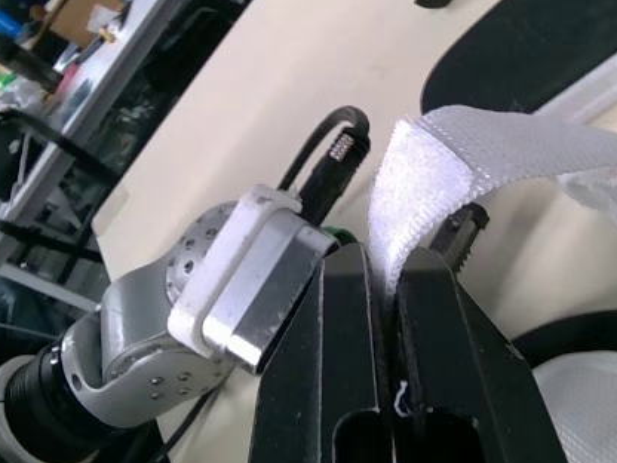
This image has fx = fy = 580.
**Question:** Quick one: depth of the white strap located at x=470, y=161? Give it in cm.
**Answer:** 8.3

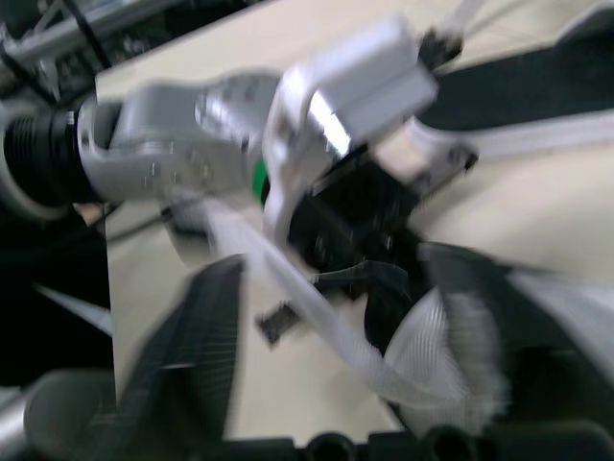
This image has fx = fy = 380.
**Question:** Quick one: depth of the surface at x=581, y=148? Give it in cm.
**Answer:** 22.0

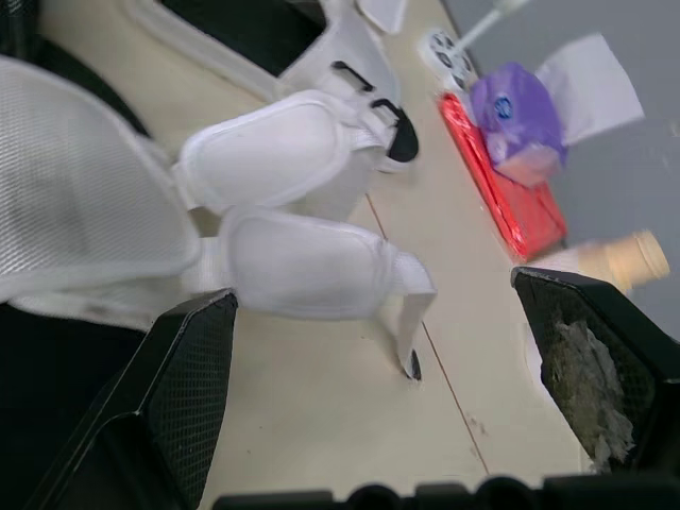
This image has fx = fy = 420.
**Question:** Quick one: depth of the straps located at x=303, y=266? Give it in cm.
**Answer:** 15.9

